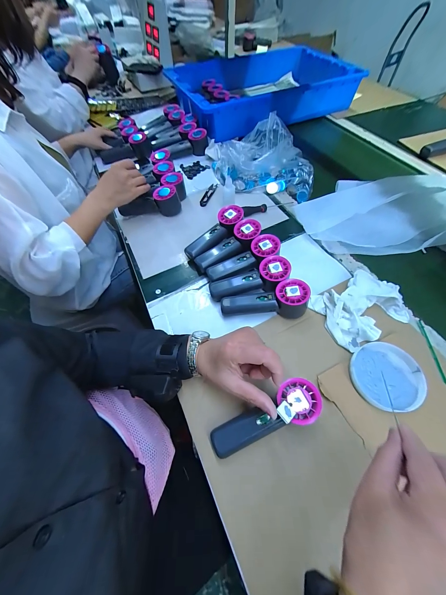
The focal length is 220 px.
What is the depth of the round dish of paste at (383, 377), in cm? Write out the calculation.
Opposite edges: (350, 378), (425, 378)
Physical size ≈ 11.7 cm
Apparent size = 425 - 350 = 75 px
Distance from the camera = focal length × physical size / apparent size = 220 × 11.7 / 75 = 34.3 cm
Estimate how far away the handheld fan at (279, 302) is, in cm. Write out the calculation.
Opposite edges: (223, 299), (309, 298)
Physical size ≈ 15.8 cm
Apparent size = √((309 - 223)² + (299 - 298)²) = 86 px
Distance from the camera = focal length × physical size / apparent size = 220 × 15.8 / 86 = 40.4 cm
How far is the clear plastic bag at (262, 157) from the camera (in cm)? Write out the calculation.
Opposite edges: (258, 123), (306, 201)
Physical size ≈ 25.1 cm
Apparent size = √((306 - 258)² + (201 - 123)²) = 92 px
Distance from the camera = focal length × physical size / apparent size = 220 × 25.1 / 92 = 60.0 cm
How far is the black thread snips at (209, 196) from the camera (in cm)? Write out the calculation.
Opposite edges: (216, 183), (201, 207)
Physical size ≈ 7.5 cm
Apparent size = √((216 - 201)² + (207 - 183)²) = 28 px
Distance from the camera = focal length × physical size / apparent size = 220 × 7.5 / 28 = 58.9 cm
